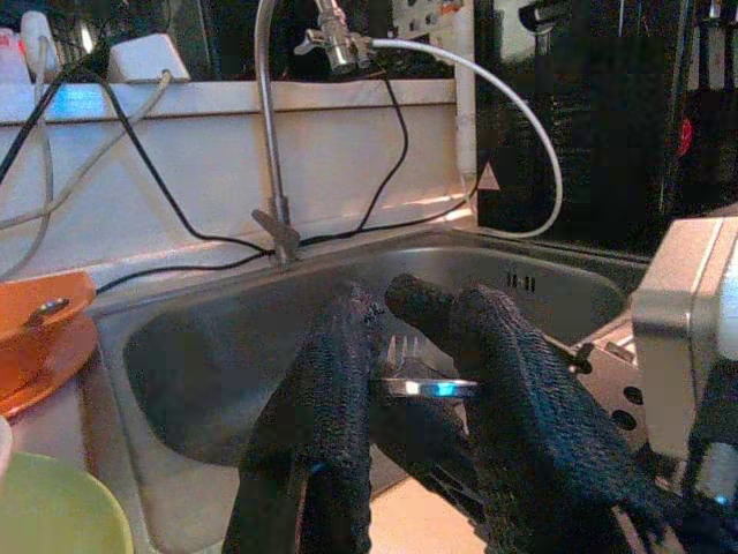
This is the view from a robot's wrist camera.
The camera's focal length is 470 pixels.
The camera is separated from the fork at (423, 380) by 7.6 cm.
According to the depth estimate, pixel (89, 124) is 50.2 cm from the camera.
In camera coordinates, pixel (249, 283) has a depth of 56.8 cm.
